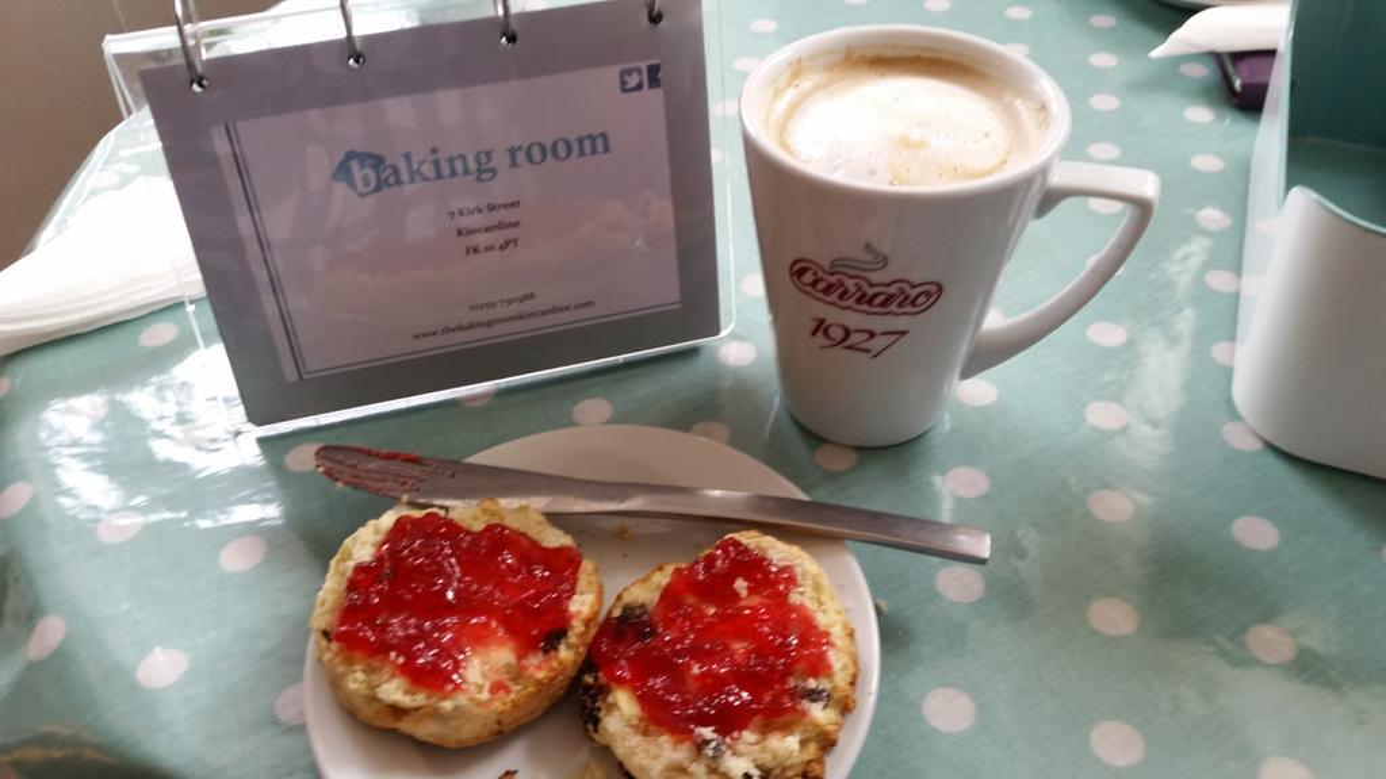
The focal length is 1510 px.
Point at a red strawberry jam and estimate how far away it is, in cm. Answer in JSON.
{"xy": [456, 598], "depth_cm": 37.7}
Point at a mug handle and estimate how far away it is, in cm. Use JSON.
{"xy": [1092, 276], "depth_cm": 43.2}
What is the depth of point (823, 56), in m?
0.439
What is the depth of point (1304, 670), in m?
0.396
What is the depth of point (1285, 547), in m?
0.424
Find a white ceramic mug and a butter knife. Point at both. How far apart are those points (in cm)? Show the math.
White ceramic mug: at (911, 254), depth ≈ 39.1 cm
Butter knife: at (636, 501), depth ≈ 41.6 cm
Offset in the image plane ≈ 9.7 cm
Depth offset = 41.6 − 39.1 = 2.5 cm
Total distance = √(offset in the image plane² + depth offset²) = √(9.7² + 2.5²) = 10.0 cm
